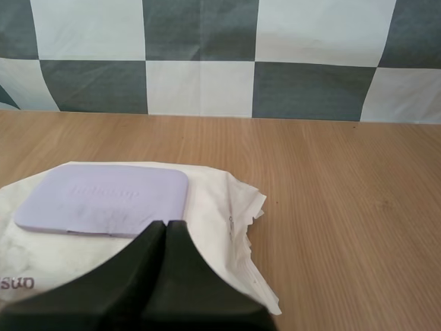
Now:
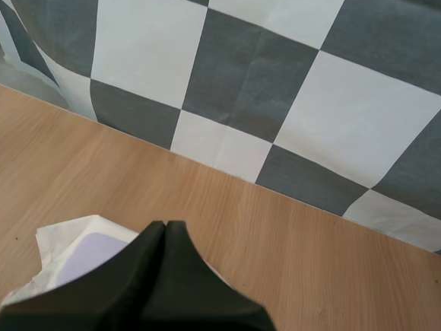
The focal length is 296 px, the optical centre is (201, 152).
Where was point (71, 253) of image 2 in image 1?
[34, 190]
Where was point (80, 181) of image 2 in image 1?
[49, 161]
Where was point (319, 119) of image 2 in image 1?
[292, 6]
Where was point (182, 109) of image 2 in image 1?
[146, 60]
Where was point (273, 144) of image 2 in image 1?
[255, 61]
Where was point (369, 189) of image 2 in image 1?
[377, 67]
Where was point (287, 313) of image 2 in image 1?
[343, 216]
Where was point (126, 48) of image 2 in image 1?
[67, 10]
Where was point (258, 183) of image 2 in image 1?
[255, 116]
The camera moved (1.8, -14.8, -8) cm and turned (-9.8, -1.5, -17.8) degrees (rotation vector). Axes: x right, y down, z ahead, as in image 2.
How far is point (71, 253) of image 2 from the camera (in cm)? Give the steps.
In image 1: (34, 190)
Lens distortion: small
Without the rotation = (34, 190) rotated by (9.8, 1.5, 17.8) degrees = (47, 89)
Shift in y = 89 - 253 = -164 px
Pixels from centre = 89 - 152 = -63 px
Depth = (focal length * move down - pixels from centre * move ahead) / shift = (296 * (-14.8) - (-63) * (-8)) / (-164) = (-4380.8 - 504) / (-164) = -4884.8 / (-164) = 29.8 cm
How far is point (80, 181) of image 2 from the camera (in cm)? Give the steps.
In image 1: (49, 161)
Lens distortion: small
Without the rotation = (49, 161) rotated by (9.8, 1.5, 17.8) degrees = (68, 65)
Shift in y = 65 - 181 = -116 px
Pixels from centre = 65 - 152 = -87 px
Depth = (focal length * move down - pixels from centre * move ahead) / shift = (296 * (-14.8) - (-87) * (-8)) / (-116) = (-4380.8 - 696) / (-116) = -5076.8 / (-116) = 43.8 cm
